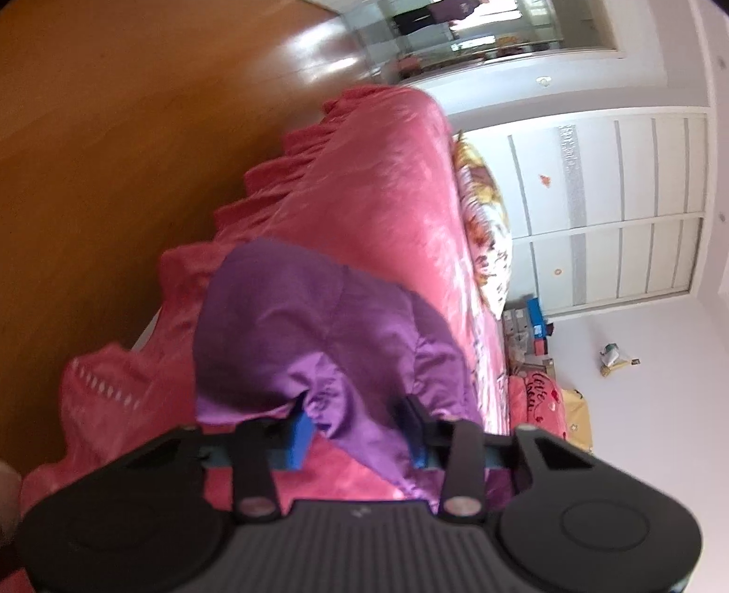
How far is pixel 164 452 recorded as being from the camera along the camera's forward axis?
78mm

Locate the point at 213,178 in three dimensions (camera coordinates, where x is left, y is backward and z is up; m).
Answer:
(0.366, -0.771, 0.294)

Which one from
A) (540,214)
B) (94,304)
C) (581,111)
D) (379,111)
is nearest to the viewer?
(94,304)

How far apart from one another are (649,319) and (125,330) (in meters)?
3.140

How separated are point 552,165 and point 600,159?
13.64 inches

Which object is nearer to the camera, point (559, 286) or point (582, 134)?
point (582, 134)

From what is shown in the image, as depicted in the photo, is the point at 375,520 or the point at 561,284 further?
the point at 561,284

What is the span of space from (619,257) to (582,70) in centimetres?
138.8

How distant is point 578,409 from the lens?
6.206 feet

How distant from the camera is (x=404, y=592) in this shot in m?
0.038

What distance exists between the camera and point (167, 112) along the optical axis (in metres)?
0.654

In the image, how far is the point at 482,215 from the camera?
662 millimetres

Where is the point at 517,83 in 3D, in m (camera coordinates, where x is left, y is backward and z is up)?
(-1.060, -1.962, 1.509)

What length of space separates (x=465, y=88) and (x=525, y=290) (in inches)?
61.10

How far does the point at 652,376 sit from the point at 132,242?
284.1 cm

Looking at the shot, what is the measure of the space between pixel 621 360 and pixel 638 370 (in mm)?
155

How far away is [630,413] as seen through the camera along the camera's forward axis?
1.729 m

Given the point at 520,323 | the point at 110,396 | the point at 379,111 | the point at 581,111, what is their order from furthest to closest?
the point at 520,323 > the point at 581,111 > the point at 379,111 > the point at 110,396

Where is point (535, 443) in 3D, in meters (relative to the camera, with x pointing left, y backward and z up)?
(-0.047, -0.082, -0.039)

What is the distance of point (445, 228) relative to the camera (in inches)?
16.78

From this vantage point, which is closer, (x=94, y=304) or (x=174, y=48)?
(x=94, y=304)

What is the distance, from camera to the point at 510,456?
8.6 cm

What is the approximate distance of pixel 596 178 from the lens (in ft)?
5.928
